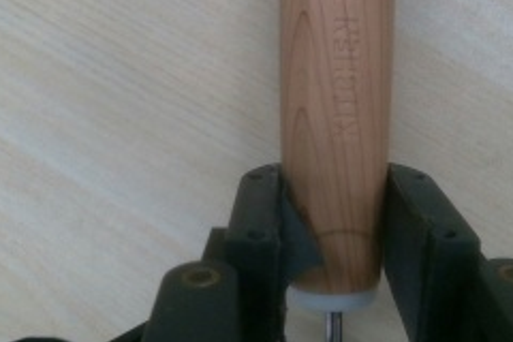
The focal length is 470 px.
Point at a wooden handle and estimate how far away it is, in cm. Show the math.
Position in the image: (336, 75)
Endpoints: (283, 103), (390, 103)
Size in pixels = 390 - 283 = 107 px
Actual size ≈ 2.1 cm
Depth = focal length * actual size / size in pixels = 470 * 2.1 / 107 = 9.2 cm
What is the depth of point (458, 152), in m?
0.126
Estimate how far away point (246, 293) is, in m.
0.076
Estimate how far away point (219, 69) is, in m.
0.130
